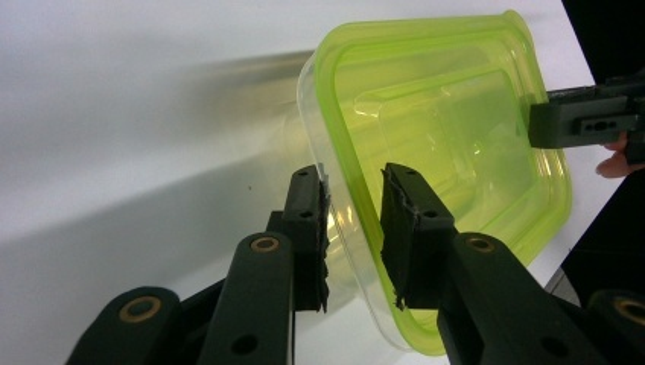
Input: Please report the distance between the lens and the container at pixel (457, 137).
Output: 17.9 centimetres
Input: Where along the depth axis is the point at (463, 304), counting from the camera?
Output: 6.6 centimetres
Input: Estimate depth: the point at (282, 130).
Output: 14.8 centimetres
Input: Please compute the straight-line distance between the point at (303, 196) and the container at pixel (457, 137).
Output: 12.3 centimetres
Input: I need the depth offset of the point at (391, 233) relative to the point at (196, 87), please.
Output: -4.2 centimetres
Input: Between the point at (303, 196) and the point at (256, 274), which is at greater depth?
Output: the point at (303, 196)
